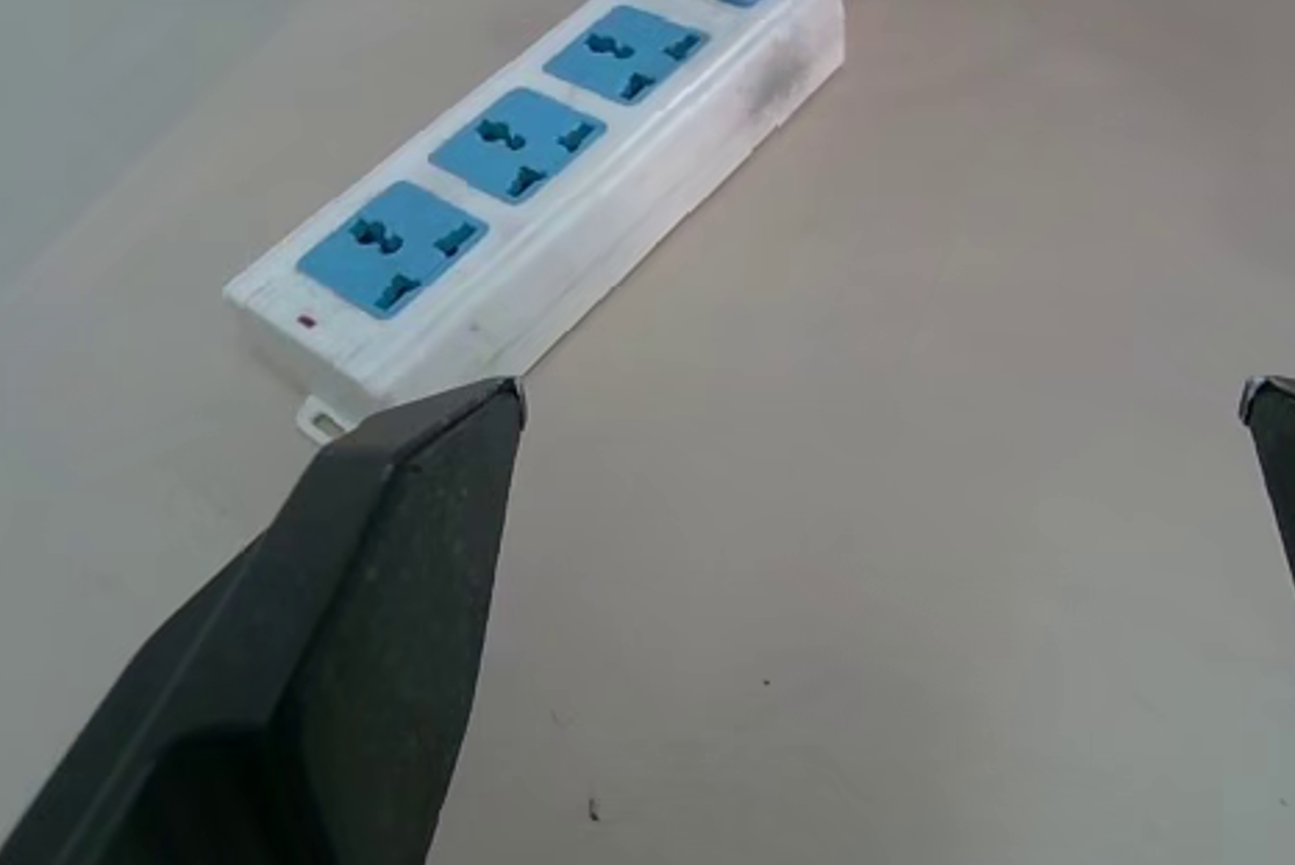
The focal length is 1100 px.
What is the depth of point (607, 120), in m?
0.276
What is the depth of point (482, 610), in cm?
9.0
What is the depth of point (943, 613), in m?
0.219
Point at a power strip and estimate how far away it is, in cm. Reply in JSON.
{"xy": [459, 260], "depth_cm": 25.2}
